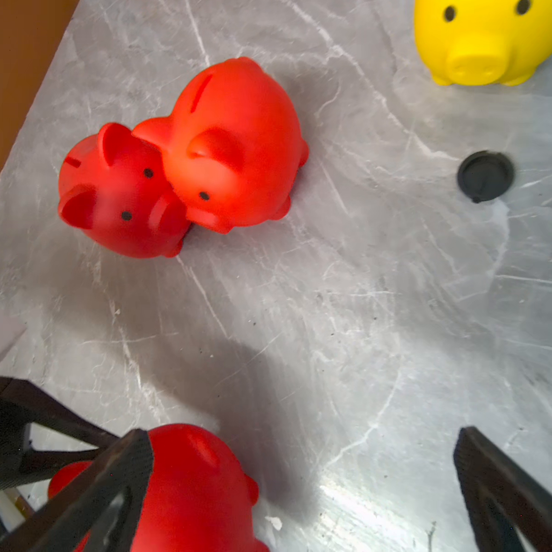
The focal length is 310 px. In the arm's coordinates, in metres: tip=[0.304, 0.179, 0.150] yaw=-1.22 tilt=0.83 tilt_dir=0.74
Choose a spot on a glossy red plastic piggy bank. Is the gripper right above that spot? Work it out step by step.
Glossy red plastic piggy bank: at (200, 499)
Spot straight below the gripper: (379, 404)
Gap right in the image: about -0.082 m
Gap up in the image: about -0.039 m
Image right, in the arm's axes = (cos(yaw), sin(yaw)) = (cos(-1.22), sin(-1.22)) = (0.344, -0.939)
Image up, in the arm's axes = (-sin(yaw), cos(yaw)) = (0.939, 0.344)
Move = gap right * image right + gap up * image up = -0.082 * (0.344, -0.939) + (-0.039) * (0.939, 0.344) = (-0.065, 0.064) m
Target = tip + move = (0.304, 0.179) + (-0.065, 0.064) = (0.239, 0.243) m
Length of the move = sqrt((-0.065)^2 + 0.064^2) = 0.091 m
Lined up (within 0.02 m)? 0.091 >= 0.02, so no
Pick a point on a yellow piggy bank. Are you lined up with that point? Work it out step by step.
Yellow piggy bank: at (482, 41)
Spot straight below the gripper: (379, 404)
Gap right in the image: about 0.083 m
Gap up in the image: about 0.195 m
Image right, in the arm's axes = (cos(yaw), sin(yaw)) = (cos(-1.22), sin(-1.22)) = (0.344, -0.939)
Image up, in the arm's axes = (-sin(yaw), cos(yaw)) = (0.939, 0.344)
Move = gap right * image right + gap up * image up = 0.083 * (0.344, -0.939) + 0.195 * (0.939, 0.344) = (0.212, -0.011) m
Target = tip + move = (0.304, 0.179) + (0.212, -0.011) = (0.516, 0.168) m
Length of the move = sqrt(0.212^2 + (-0.011)^2) = 0.212 m
Lined up (within 0.02 m)? 0.212 >= 0.02, so no
